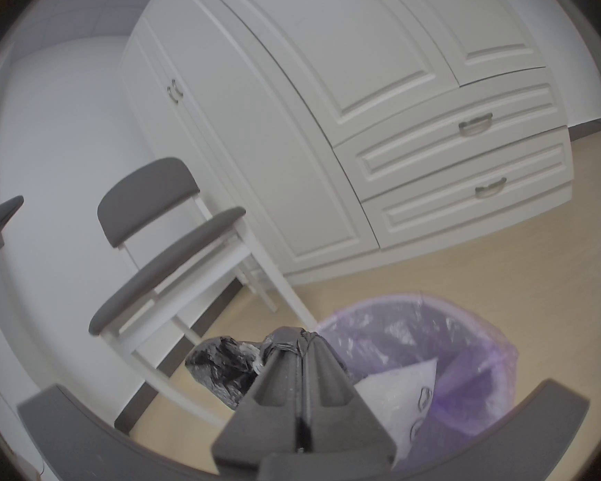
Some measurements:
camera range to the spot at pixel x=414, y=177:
43.5 cm.
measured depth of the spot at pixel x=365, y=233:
58.8 cm.
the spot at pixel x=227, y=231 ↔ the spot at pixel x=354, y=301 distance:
46.2 cm.
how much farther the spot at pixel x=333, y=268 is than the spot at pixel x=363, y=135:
29.7 cm.
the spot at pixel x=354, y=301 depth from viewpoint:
57.0 cm.
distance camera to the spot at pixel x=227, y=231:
31.5 cm.
